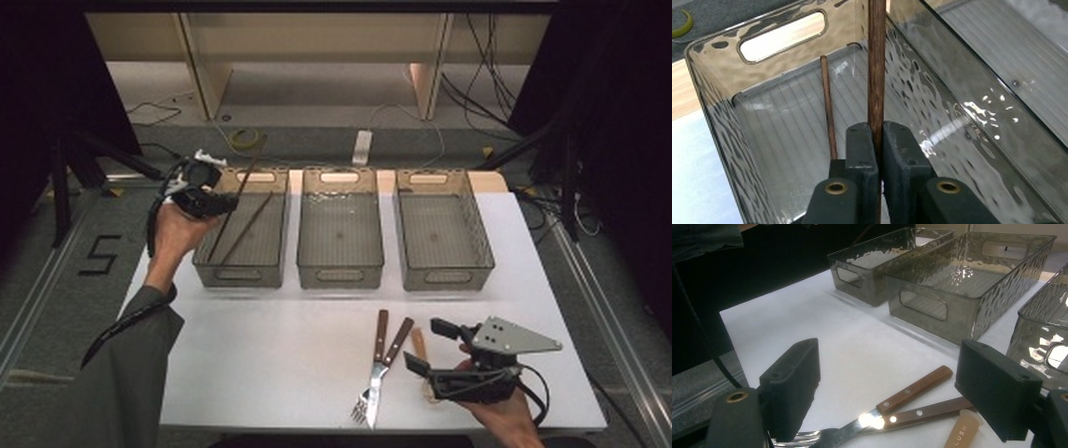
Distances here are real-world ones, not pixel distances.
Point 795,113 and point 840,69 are sixty-seven millimetres apart.
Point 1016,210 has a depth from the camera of one hundred seventy-nine millimetres.
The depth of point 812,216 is fifty-eight millimetres.
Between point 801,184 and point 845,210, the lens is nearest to point 845,210.
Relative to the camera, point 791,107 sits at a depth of two hundred sixty-two millimetres.
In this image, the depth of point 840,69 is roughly two hundred eighty-five millimetres.
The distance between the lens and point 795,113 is two hundred fifty-nine millimetres.
